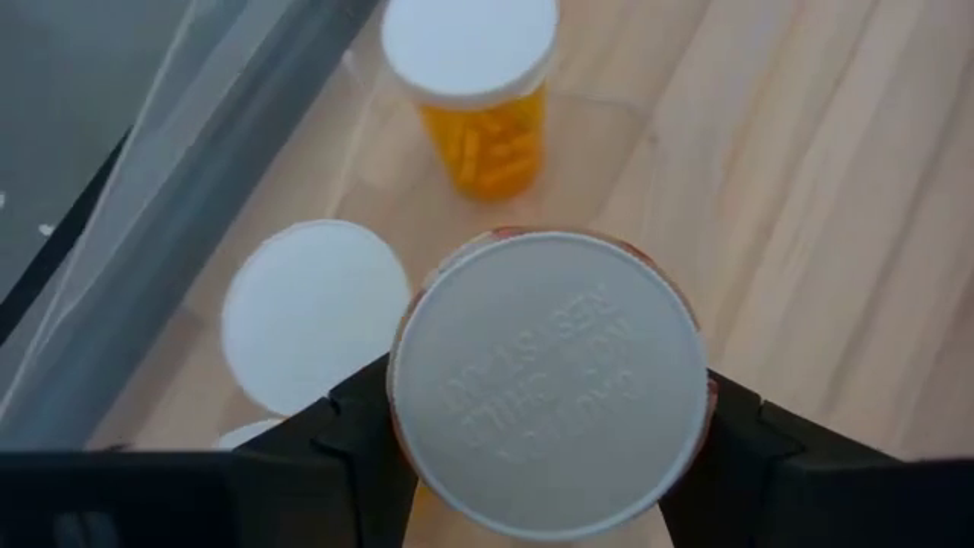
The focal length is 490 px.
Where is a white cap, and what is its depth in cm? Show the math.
Location: (548, 382)
Endpoints: (416, 308), (688, 463)
Size in pixels = √((688 - 416)² + (463 - 308)²) = 313 px
Physical size ≈ 3.9 cm
Depth = focal length · physical size / size in pixels = 490 · 3.9 / 313 = 6.1 cm
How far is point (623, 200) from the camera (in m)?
0.175
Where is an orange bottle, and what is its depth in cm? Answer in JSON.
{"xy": [474, 92], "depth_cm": 11.2}
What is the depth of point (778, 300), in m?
0.163
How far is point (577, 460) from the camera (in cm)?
6.1
